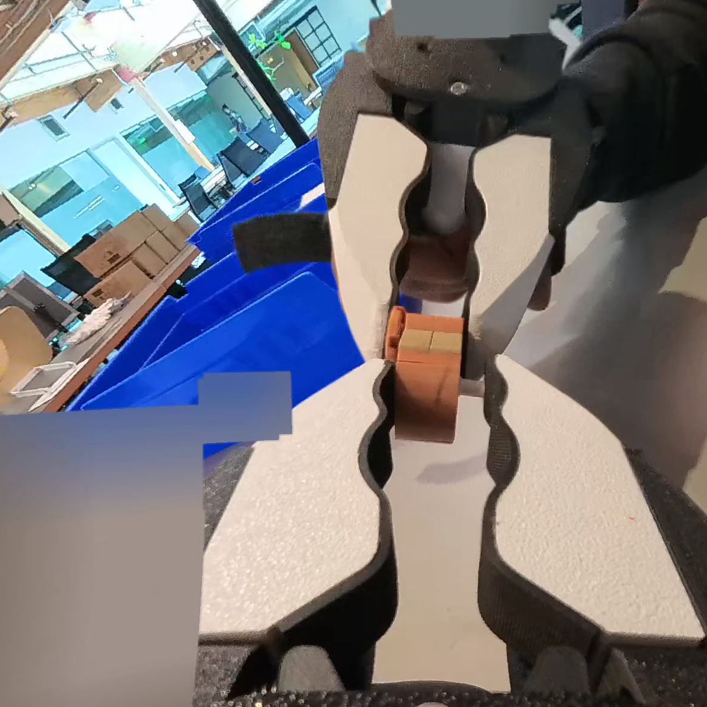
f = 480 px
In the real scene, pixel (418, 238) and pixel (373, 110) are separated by 5.2 cm, point to point.
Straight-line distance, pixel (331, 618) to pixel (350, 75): 18.6 cm.
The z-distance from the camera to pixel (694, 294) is 24.1 cm.
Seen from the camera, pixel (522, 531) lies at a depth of 7.0 cm.
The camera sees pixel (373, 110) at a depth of 18.3 cm.
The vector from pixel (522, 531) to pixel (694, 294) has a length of 24.3 cm.
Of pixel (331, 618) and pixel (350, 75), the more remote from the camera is pixel (350, 75).
